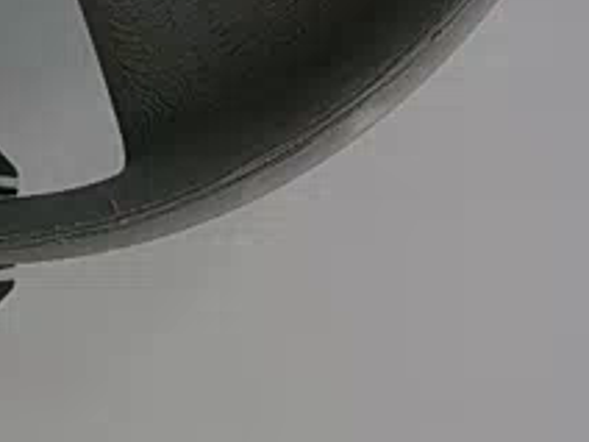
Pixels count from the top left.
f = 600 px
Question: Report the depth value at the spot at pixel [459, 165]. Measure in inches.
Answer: 9 in

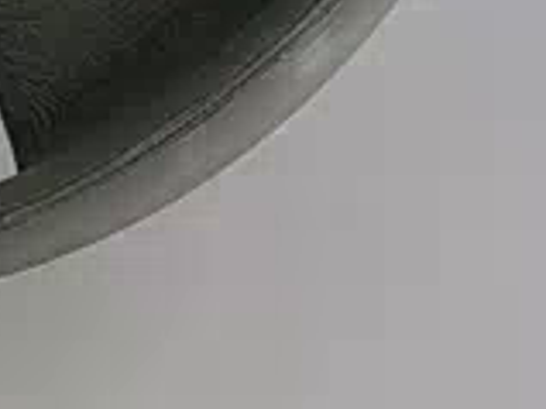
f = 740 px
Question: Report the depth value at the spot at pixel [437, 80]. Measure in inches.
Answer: 15 in

